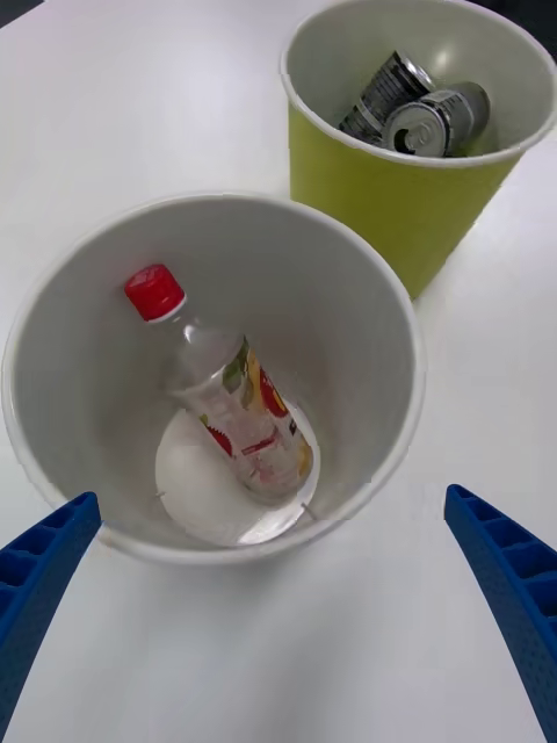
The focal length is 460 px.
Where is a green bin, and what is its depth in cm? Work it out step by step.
Pixel: (382, 202)
Edge pixels: (297, 29), (498, 188)
Apparent size = √((498 − 297)² + (188 − 29)²) = 256 px
Physical size ≈ 19.8 cm
Distance from the camera = focal length × physical size ÷ apparent size = 460 × 19.8 ÷ 256 = 35.6 cm
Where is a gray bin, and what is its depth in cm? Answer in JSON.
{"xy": [373, 302], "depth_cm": 26.1}
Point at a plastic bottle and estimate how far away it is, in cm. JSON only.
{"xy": [226, 391], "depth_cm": 30.3}
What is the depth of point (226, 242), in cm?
29.1
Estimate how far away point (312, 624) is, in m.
0.374
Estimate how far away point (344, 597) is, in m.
0.383
